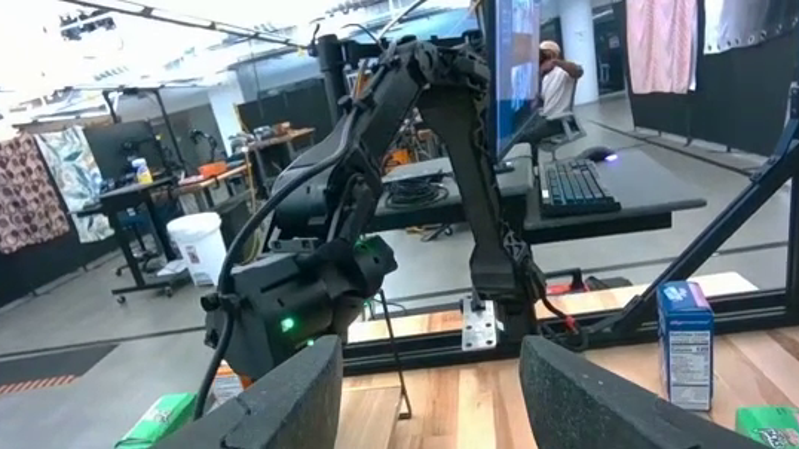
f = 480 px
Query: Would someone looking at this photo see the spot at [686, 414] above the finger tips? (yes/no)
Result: No.
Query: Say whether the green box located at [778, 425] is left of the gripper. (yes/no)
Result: No.
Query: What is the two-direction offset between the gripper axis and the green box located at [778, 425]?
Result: Right: 24.9 cm and down: 14.9 cm.
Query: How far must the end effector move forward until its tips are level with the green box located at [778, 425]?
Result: Approximately 16.8 cm.
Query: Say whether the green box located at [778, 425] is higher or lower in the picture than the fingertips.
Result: Lower.
